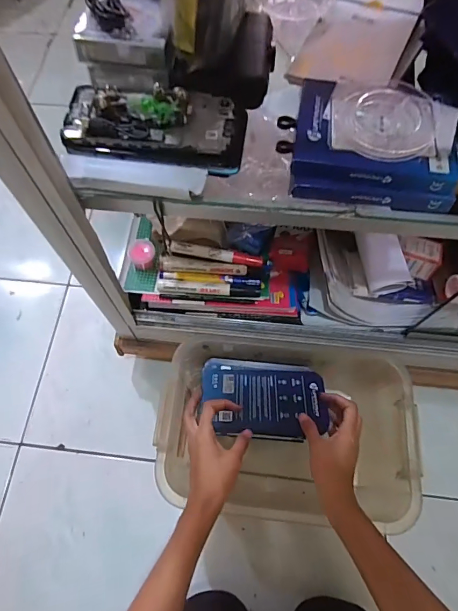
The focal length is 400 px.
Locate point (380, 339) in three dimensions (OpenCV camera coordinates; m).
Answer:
(0.211, 0.046, 0.560)

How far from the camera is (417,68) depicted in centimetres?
41.0

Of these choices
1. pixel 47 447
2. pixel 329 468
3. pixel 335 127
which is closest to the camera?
pixel 335 127

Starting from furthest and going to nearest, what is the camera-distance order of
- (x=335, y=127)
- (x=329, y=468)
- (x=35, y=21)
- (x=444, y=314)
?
(x=35, y=21) → (x=444, y=314) → (x=329, y=468) → (x=335, y=127)

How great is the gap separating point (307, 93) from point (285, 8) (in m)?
0.17

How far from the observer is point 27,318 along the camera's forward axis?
749mm

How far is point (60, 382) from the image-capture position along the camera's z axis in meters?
0.71

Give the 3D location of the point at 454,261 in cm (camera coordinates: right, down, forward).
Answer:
(30.1, -5.9, 53.7)

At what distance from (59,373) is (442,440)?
26.56 inches

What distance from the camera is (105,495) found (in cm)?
63.0

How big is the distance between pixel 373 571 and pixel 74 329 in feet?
1.97

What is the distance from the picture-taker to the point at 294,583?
605 mm

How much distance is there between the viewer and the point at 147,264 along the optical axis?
58.4 centimetres

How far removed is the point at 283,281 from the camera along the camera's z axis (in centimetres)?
58.4

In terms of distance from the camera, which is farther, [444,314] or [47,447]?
[47,447]

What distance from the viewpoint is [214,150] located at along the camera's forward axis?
34.6 centimetres

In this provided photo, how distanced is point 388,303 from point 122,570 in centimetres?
54.0

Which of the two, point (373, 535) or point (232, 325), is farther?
point (232, 325)

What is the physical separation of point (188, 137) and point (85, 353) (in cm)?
50.7

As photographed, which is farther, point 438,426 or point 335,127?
point 438,426

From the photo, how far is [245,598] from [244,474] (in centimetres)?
16.3

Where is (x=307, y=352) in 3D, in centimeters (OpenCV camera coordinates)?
(11.7, 6.9, 59.4)

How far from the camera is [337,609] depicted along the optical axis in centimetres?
52.8
